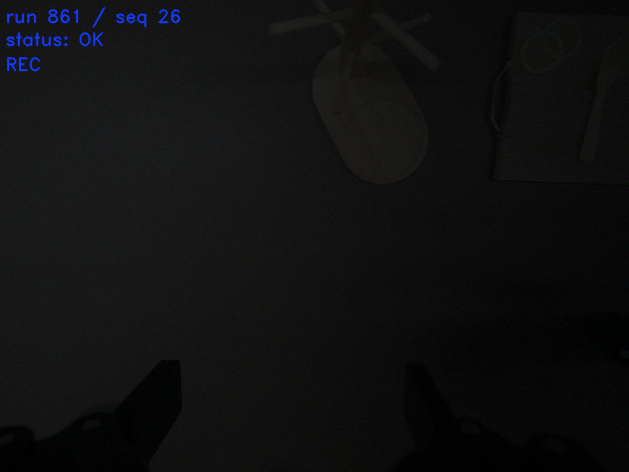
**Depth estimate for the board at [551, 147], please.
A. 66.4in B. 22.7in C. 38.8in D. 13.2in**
B

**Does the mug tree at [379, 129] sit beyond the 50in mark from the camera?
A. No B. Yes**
A

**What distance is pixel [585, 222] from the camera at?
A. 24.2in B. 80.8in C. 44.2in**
A

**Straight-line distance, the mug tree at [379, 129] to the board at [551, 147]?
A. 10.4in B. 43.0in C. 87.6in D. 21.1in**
A

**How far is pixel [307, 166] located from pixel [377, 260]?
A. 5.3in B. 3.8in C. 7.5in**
C

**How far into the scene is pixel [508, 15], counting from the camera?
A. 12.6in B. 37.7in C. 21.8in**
C

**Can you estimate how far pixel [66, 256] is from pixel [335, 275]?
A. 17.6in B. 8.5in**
A

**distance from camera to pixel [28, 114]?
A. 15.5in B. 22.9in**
B

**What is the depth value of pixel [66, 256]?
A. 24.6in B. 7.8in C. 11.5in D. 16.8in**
A

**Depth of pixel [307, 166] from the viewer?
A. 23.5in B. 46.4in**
A

